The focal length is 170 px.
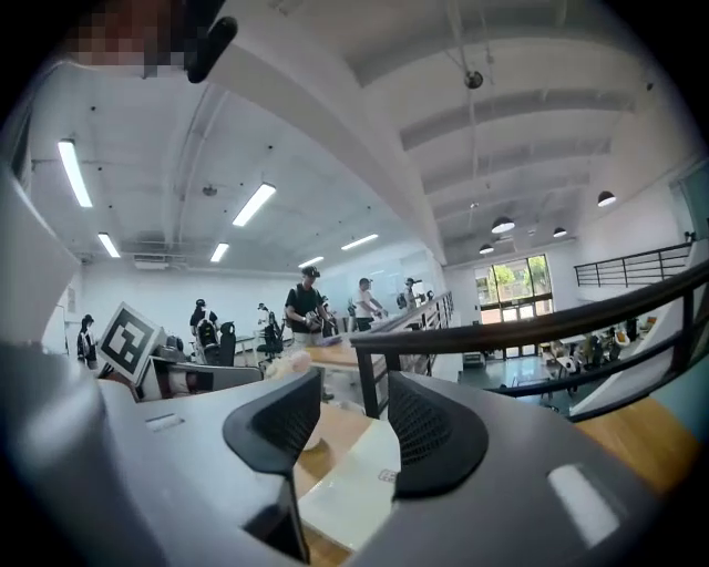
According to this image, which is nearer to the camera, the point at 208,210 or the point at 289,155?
the point at 289,155

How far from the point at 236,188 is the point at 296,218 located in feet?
6.223

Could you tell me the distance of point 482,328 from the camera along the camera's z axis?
438 mm

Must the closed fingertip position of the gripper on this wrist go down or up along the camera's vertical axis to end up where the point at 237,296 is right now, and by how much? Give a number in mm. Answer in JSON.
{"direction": "down", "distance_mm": 275}

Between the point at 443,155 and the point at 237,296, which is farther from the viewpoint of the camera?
the point at 237,296

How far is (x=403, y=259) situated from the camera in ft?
18.782

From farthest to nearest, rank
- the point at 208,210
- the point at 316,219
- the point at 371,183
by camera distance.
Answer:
1. the point at 316,219
2. the point at 208,210
3. the point at 371,183

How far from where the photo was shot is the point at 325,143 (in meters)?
0.896

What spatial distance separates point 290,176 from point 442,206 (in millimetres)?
4398

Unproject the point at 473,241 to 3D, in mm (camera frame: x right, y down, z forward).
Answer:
(5004, -1876, 6036)

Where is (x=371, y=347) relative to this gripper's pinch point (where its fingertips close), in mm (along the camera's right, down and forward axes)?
(79, 195, 554)

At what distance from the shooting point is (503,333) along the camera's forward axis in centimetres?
39.6

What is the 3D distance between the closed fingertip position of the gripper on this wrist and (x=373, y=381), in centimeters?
72.9

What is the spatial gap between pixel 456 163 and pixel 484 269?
483.8cm

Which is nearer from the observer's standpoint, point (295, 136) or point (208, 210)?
point (295, 136)

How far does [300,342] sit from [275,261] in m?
5.233

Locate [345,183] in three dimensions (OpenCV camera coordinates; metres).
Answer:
(-0.204, -2.351, 3.449)

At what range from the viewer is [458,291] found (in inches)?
258.52

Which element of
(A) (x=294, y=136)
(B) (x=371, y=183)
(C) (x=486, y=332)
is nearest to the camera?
(C) (x=486, y=332)

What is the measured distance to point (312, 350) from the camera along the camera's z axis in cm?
162.5

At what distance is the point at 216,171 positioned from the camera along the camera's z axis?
2.152 metres

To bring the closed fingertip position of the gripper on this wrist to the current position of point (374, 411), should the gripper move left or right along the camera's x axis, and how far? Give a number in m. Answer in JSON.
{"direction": "right", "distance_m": 0.107}

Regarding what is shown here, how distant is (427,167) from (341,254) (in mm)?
4295

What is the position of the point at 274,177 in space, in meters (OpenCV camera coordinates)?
(-1.592, -2.176, 2.814)

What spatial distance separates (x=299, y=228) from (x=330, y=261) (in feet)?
6.978

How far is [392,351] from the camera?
61.1 centimetres

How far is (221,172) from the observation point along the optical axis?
222.0cm
